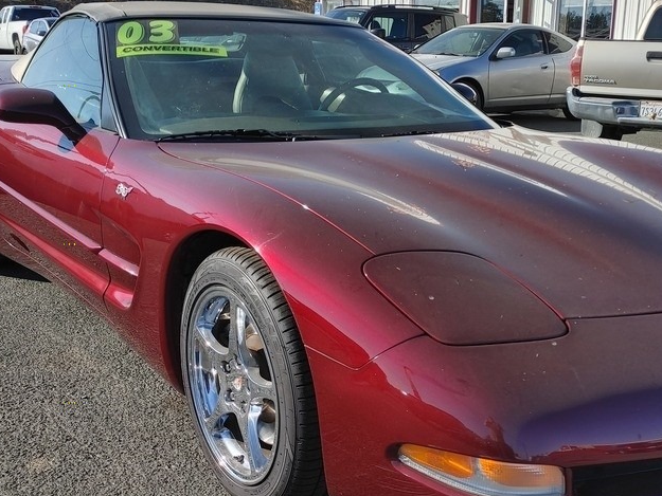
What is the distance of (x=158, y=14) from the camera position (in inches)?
127

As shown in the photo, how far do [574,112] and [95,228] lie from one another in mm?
6356

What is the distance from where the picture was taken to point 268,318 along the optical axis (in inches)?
76.9

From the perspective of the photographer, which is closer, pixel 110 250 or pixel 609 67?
pixel 110 250

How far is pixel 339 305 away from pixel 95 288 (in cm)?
138

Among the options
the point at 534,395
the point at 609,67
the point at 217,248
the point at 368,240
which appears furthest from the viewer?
the point at 609,67

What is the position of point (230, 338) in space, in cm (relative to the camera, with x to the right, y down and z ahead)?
(-27, 25, 223)

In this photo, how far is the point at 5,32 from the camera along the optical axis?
24.8 meters

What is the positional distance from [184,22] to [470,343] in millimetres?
2053

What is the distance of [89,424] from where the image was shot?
107 inches

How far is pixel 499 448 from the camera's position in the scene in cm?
151

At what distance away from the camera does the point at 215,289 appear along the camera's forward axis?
2.21 metres

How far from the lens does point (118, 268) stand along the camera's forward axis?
268 cm

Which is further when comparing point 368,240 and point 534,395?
point 368,240

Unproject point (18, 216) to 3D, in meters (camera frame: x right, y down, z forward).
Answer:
(-1.30, -0.13, 3.49)

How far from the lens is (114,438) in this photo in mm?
2627

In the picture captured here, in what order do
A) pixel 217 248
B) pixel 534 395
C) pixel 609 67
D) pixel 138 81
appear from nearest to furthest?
1. pixel 534 395
2. pixel 217 248
3. pixel 138 81
4. pixel 609 67

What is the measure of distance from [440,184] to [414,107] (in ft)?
3.12

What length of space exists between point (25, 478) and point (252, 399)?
30.4 inches

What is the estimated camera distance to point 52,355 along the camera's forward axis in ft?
10.8

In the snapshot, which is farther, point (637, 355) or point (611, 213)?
point (611, 213)

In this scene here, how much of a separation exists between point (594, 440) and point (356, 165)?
1201 millimetres

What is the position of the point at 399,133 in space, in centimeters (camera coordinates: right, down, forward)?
(25, -42, 294)
